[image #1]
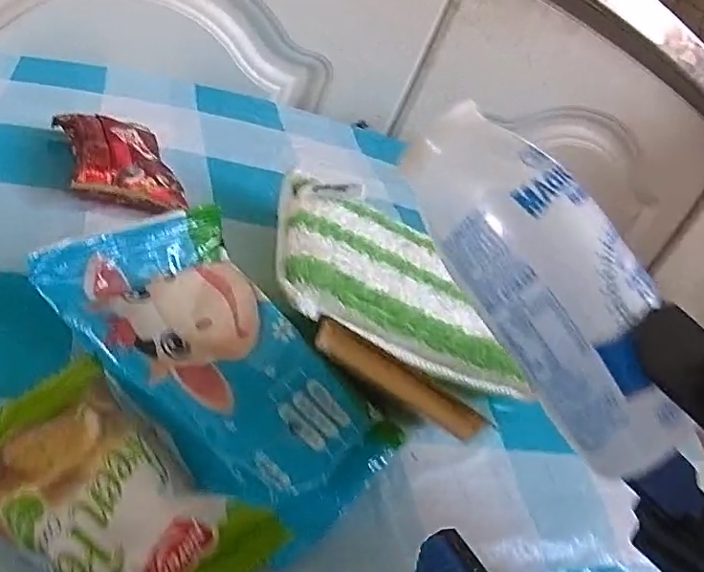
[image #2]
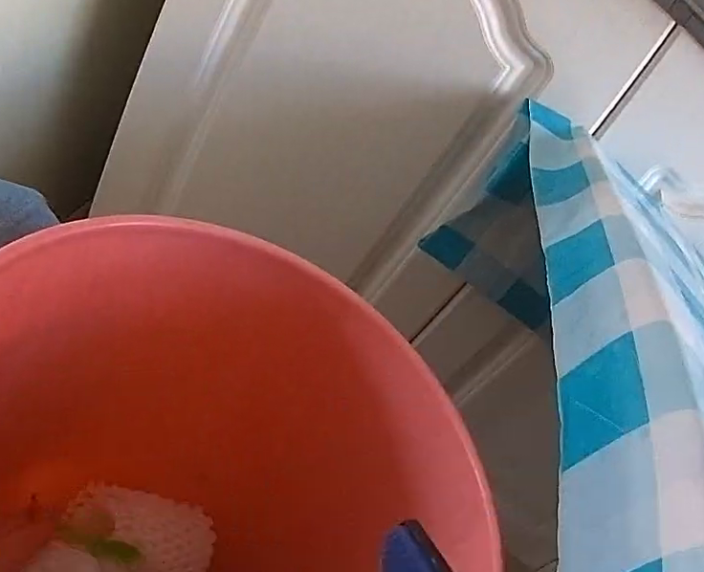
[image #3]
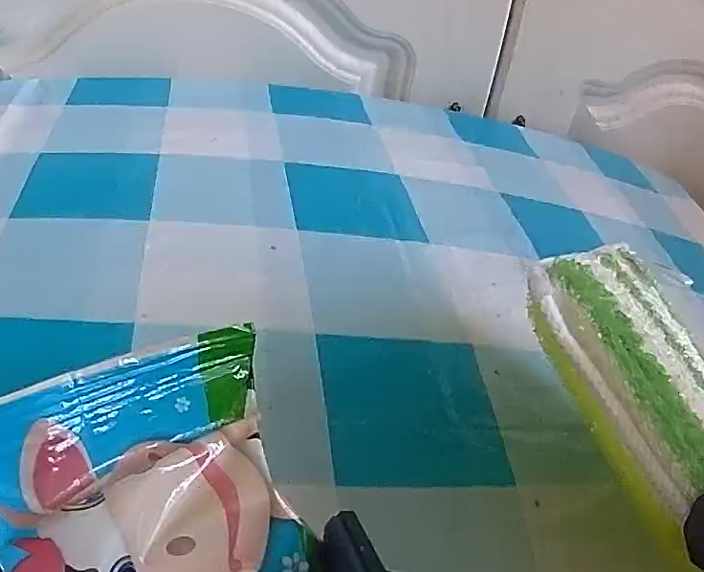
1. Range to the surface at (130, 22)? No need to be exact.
About 31 cm.
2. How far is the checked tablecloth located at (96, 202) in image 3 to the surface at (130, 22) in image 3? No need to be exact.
About 15 cm.
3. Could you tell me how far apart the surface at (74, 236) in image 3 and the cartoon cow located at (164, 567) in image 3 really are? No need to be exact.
About 14 cm.
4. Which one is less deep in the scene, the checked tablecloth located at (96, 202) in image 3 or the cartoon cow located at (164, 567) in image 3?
The cartoon cow.
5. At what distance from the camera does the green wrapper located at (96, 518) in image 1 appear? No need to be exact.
About 11 cm.
